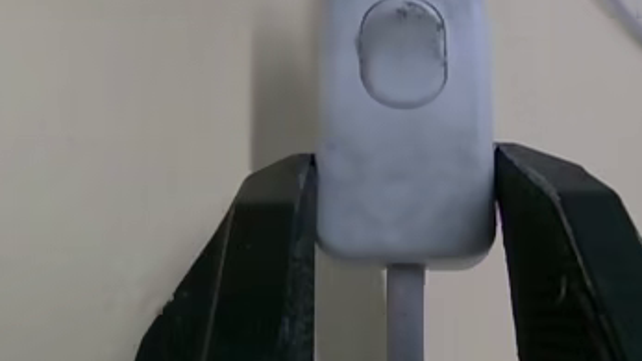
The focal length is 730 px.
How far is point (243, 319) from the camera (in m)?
0.066
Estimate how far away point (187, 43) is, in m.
0.135
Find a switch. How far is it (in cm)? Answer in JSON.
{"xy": [400, 99], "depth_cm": 9.7}
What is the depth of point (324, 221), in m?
0.095
